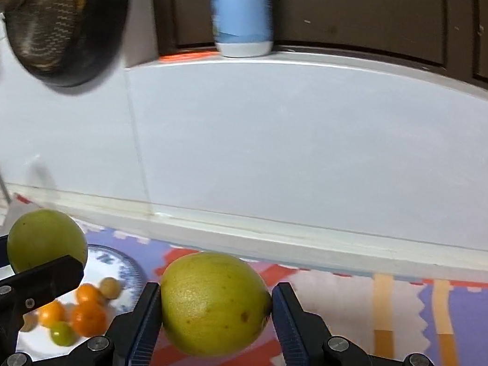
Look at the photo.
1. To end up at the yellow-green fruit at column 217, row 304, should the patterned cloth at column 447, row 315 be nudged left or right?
Left
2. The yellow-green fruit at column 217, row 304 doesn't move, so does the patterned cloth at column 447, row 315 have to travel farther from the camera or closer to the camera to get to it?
Closer
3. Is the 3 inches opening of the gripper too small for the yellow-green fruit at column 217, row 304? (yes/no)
No
